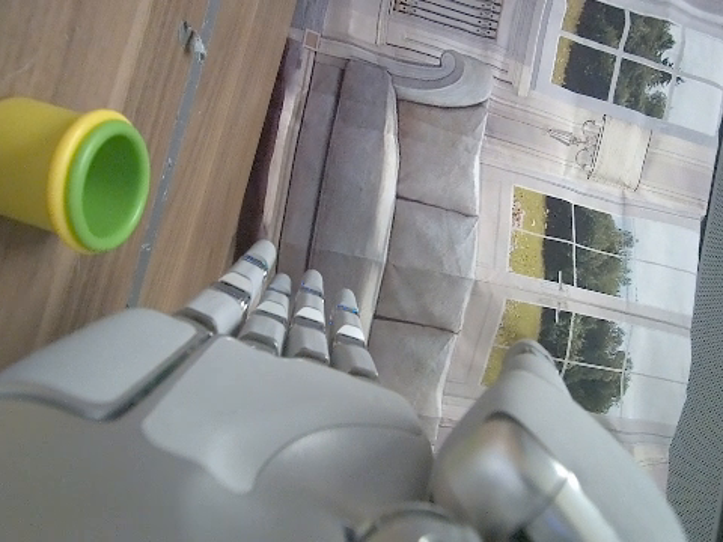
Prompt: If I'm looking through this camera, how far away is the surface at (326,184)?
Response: 22 inches.

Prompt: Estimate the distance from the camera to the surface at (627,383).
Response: 24 inches.

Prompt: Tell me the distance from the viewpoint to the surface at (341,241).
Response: 21 inches.

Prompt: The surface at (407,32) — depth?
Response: 23 inches.

